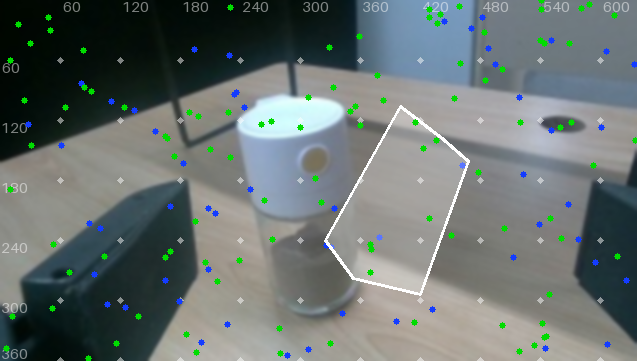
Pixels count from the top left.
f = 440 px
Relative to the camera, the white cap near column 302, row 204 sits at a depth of 307 mm.
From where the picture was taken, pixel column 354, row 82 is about 921 mm away.
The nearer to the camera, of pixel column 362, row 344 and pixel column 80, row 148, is pixel column 362, row 344.
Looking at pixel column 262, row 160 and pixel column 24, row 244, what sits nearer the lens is pixel column 262, row 160.
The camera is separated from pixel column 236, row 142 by 718 mm.
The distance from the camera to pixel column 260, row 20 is 1278 mm.
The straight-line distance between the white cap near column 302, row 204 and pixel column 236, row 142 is 435 mm.
